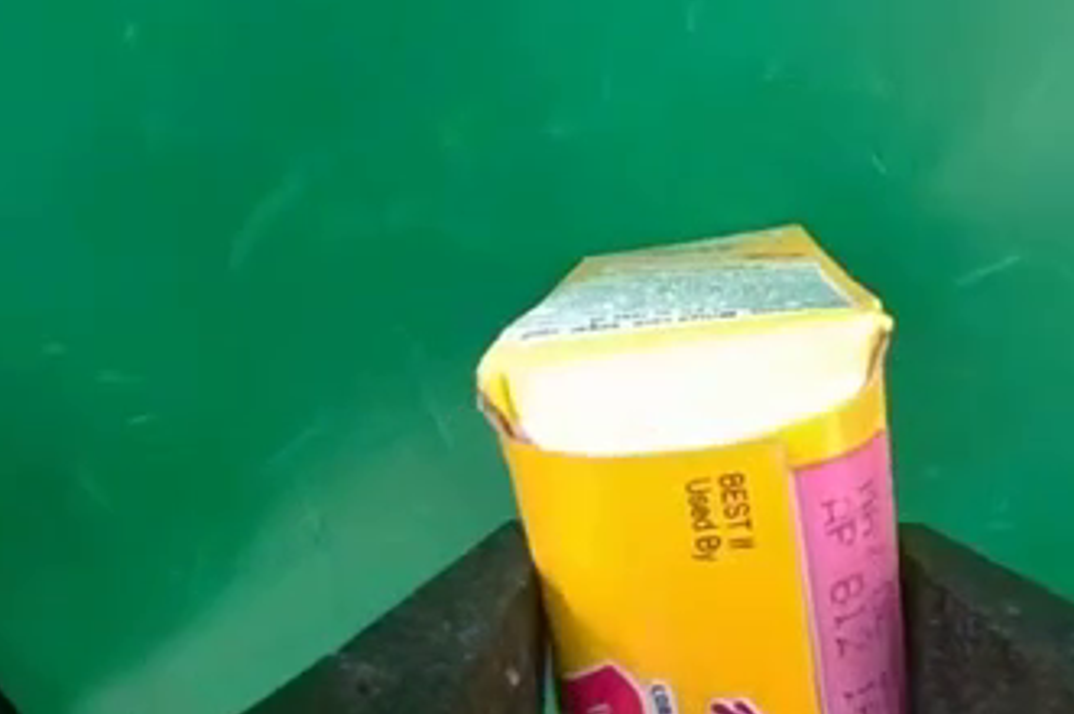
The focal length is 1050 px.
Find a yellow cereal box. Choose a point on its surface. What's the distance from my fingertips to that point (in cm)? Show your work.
Where the fingertips would meet: pixel (720, 567), depth ~ 11.0 cm
Yellow cereal box: pixel (683, 391), depth ~ 8.7 cm
Forward = object depth - fingertip depth = 8.7 - 11.0 = -2.3 cm
Right of the fingertips ~ -0.5 cm
Down from the fingertips ~ -1.8 cm
Straight-line distance = sqrt(forward**2 + right**2 + down**2) = sqrt((-2.3)**2 + (-0.5)**2 + (-1.8)**2) = 3.0 cm
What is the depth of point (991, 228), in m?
0.201
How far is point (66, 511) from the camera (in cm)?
21.2
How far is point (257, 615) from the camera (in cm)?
21.7
